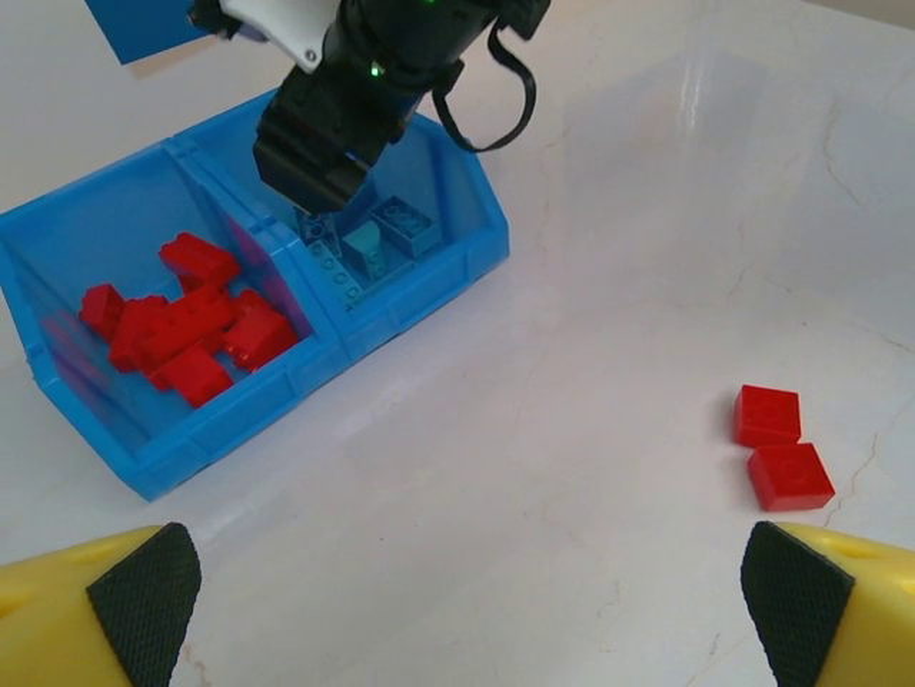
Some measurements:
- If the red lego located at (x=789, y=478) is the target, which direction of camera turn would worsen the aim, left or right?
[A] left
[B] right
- A
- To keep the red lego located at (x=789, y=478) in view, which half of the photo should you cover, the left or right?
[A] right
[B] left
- B
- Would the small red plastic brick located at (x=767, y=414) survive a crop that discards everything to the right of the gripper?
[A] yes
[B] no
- B
